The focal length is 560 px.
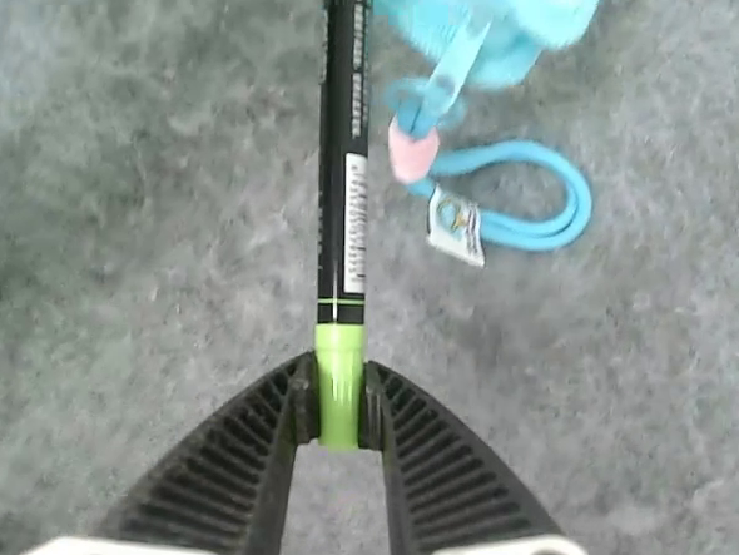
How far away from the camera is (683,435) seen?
25.3cm

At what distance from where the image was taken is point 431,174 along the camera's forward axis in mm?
245

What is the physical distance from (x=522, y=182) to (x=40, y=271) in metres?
0.20

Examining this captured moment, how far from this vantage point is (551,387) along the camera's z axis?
0.25 m

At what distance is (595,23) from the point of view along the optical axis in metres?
0.26

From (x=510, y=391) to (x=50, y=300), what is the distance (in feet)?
0.64

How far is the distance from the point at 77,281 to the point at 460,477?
0.636 ft

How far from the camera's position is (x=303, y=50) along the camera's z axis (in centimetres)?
23.9

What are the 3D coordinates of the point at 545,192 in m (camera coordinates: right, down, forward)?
(0.078, -0.038, 0.251)

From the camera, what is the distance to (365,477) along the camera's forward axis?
0.791 ft

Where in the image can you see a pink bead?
(408, 149)

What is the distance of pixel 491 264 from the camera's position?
244 millimetres

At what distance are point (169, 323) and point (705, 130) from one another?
0.850 feet

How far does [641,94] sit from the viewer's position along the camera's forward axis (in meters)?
0.26

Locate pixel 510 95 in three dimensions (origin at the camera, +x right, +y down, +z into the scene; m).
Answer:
(0.063, -0.081, 0.251)
